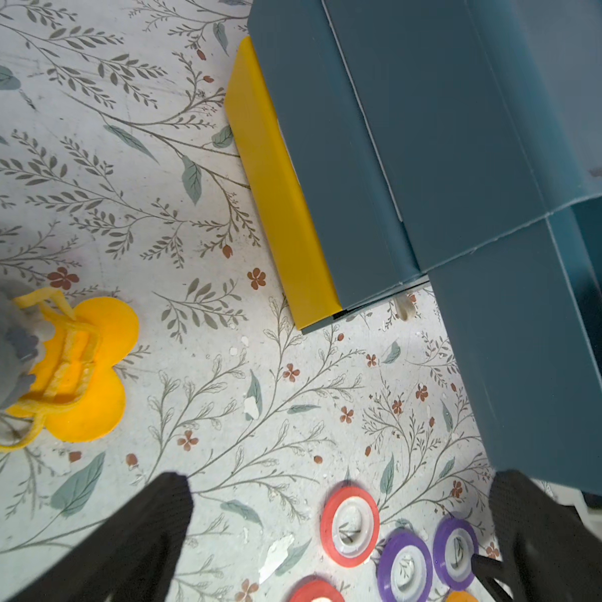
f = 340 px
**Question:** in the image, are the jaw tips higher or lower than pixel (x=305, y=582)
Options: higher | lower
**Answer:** higher

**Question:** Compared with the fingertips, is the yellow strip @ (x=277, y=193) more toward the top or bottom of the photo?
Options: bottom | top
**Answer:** top

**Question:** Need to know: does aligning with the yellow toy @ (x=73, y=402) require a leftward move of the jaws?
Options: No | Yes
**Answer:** Yes

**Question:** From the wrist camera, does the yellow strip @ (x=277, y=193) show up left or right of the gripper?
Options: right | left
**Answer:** left

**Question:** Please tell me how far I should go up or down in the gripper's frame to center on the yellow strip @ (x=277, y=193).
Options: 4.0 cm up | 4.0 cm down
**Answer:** 4.0 cm up

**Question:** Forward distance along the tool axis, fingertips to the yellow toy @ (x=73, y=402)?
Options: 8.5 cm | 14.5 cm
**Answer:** 8.5 cm

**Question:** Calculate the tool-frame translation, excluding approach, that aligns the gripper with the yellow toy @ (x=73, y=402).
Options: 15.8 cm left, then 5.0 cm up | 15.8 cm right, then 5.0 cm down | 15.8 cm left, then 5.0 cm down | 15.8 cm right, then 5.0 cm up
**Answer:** 15.8 cm left, then 5.0 cm down

